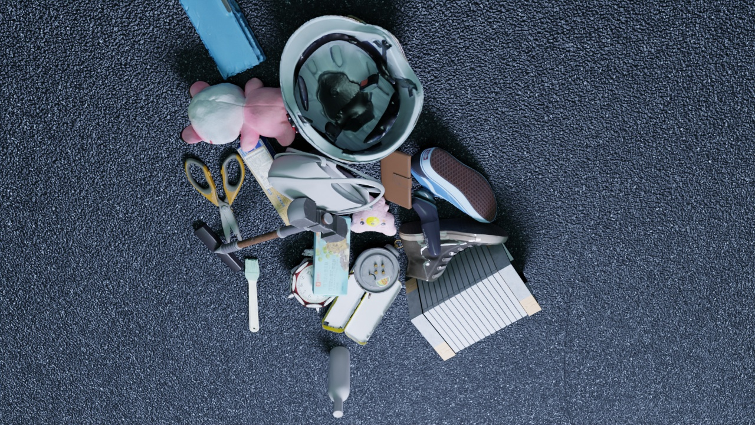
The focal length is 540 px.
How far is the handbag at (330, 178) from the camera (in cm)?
104.5
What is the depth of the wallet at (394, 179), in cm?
112.7
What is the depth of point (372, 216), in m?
1.151
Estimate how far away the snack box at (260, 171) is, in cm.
112.7
